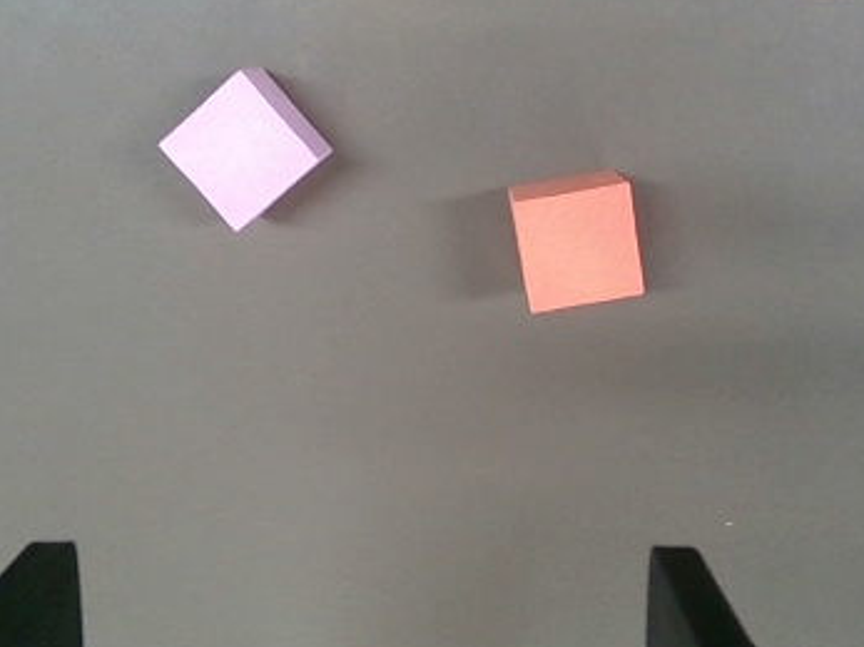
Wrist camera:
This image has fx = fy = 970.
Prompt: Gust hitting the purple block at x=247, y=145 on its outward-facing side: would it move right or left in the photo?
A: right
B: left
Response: A

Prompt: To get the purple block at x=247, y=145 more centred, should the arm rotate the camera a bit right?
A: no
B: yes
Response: A

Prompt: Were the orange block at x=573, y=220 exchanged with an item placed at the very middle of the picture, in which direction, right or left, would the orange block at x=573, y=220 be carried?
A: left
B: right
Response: A

